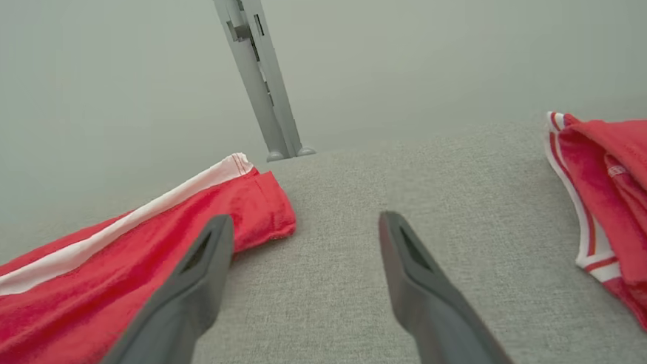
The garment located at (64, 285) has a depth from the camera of 26.2 cm.
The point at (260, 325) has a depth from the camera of 22.7 cm.
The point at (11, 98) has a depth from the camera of 73.9 cm.
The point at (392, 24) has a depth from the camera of 62.7 cm.
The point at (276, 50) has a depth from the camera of 65.8 cm.
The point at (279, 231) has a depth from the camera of 28.5 cm.
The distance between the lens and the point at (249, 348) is 21.5 cm.
